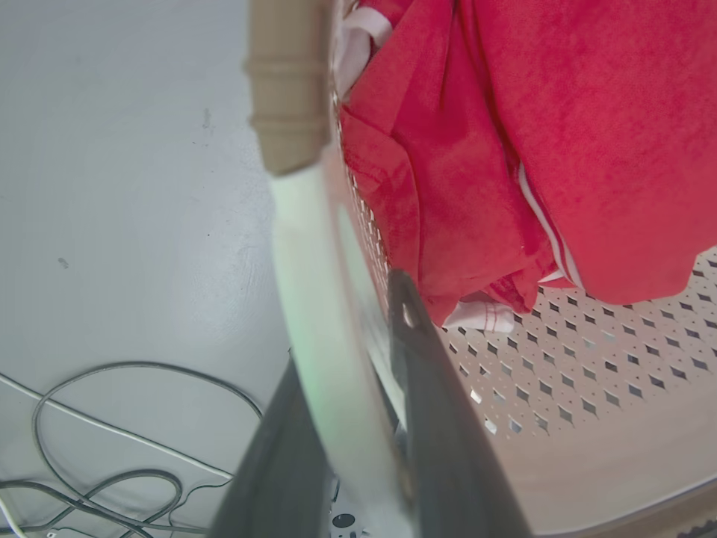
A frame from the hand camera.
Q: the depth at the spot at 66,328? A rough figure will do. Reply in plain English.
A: Seen from the camera, the spot at 66,328 lies at a depth of 481 mm.
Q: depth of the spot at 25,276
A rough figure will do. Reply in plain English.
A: The distance from the camera to the spot at 25,276 is 452 mm.
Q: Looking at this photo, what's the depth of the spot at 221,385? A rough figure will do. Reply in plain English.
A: The spot at 221,385 lies at roughly 525 mm from the camera.
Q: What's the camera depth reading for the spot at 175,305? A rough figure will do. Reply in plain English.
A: The camera sees the spot at 175,305 at a depth of 479 mm.
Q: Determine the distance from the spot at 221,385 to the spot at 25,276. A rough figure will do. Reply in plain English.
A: The vector from the spot at 221,385 to the spot at 25,276 has a length of 275 mm.
